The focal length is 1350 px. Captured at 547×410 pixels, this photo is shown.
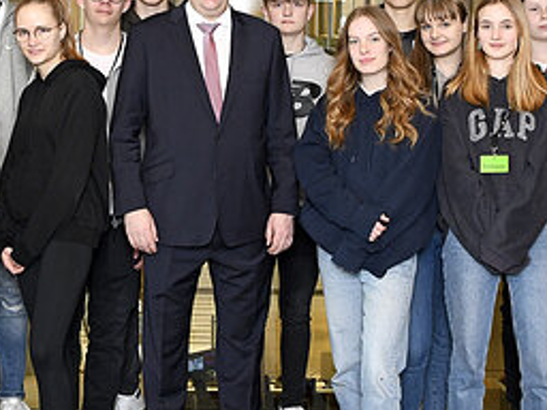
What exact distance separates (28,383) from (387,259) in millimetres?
2133

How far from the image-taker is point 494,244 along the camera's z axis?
409cm

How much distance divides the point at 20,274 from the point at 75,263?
31 cm

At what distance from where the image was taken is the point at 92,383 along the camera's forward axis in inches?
182

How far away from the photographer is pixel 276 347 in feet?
20.2

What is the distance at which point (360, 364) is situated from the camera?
4.25 metres

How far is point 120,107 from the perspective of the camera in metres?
4.20

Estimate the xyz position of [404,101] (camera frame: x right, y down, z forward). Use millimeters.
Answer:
(399, -315, 4090)

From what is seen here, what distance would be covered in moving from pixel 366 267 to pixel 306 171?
36cm

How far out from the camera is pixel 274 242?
13.9 ft

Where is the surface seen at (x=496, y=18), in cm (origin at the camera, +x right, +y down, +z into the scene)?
(69, -57, 413)

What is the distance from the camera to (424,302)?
4388 millimetres

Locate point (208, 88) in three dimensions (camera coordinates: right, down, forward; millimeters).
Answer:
(-205, -366, 4219)

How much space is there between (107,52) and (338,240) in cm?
119

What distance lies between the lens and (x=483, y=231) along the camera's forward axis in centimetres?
410

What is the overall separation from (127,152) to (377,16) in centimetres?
88

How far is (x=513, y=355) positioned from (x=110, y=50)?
6.31 feet

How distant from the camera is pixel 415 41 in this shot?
4.48 meters
